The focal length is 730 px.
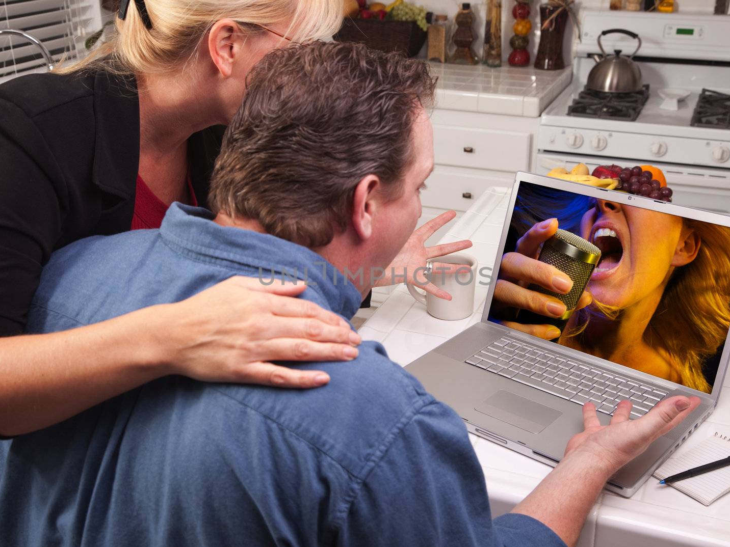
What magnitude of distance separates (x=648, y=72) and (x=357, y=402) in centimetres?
310

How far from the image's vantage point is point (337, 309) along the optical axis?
806 millimetres

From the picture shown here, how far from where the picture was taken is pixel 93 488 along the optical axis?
29.0 inches

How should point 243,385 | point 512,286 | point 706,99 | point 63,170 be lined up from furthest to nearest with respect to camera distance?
point 706,99 → point 512,286 → point 63,170 → point 243,385

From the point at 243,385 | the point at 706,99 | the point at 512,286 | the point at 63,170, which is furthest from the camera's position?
the point at 706,99

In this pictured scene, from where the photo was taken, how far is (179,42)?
44.4 inches

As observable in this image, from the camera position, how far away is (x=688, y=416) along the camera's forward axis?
1059 millimetres

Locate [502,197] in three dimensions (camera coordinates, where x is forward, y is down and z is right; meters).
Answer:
(2.02, -0.21, 0.38)

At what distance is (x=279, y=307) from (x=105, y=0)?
8.83 ft

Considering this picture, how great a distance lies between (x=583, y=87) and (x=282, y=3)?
2.54 m

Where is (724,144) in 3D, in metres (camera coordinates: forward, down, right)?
(2.69, -0.48, 1.34)

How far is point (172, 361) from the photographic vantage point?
68 centimetres

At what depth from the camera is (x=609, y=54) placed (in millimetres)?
3186

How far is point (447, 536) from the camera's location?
0.70 metres

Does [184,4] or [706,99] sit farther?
[706,99]

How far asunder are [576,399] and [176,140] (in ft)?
2.63

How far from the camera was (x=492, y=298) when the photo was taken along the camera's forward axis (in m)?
1.32

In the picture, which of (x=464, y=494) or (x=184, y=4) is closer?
(x=464, y=494)

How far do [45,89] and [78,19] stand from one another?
6.85 ft

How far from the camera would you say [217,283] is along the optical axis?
73 cm

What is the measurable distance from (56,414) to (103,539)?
13 centimetres

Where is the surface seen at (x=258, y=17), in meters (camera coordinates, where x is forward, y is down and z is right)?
(1.07, -0.38, -0.16)

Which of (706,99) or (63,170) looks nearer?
(63,170)
